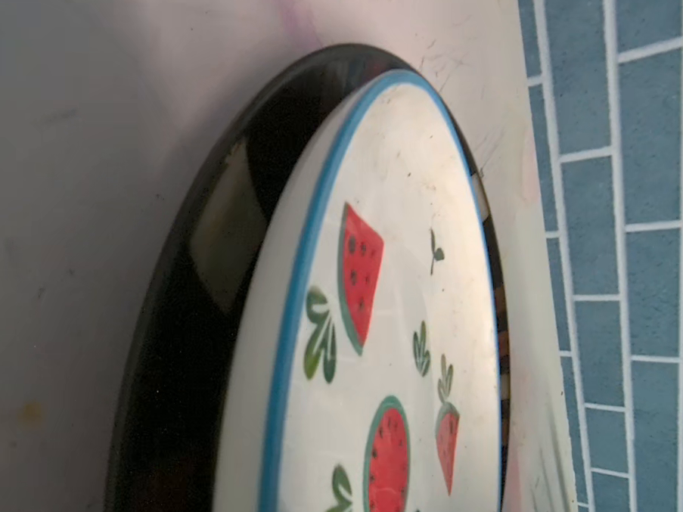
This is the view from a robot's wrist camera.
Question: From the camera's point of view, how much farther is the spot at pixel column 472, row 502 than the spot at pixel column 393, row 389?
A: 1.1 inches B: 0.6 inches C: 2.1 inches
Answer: C

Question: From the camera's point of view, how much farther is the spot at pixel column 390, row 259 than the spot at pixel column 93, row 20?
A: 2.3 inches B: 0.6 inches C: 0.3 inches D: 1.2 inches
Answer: A

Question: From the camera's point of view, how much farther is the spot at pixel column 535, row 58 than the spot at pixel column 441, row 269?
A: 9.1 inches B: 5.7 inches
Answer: A

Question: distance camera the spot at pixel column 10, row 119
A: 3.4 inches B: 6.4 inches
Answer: A

